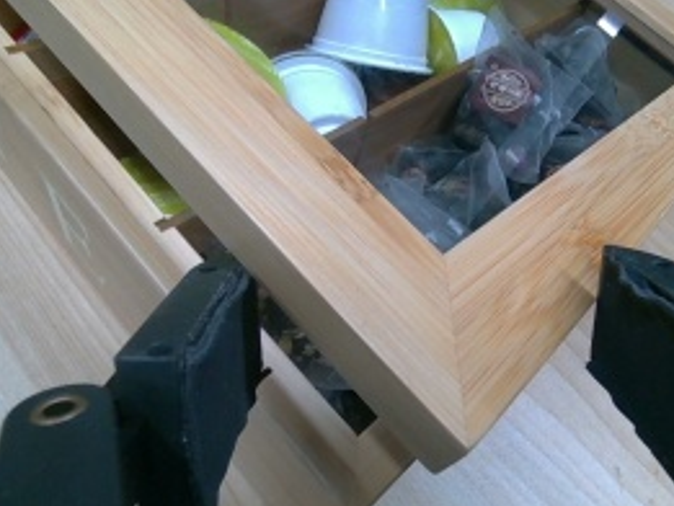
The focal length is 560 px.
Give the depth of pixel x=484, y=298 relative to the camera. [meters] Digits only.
0.096

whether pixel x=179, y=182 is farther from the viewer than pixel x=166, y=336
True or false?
true

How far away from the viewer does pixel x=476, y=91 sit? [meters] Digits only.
0.189

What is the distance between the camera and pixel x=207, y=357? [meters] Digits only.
0.072

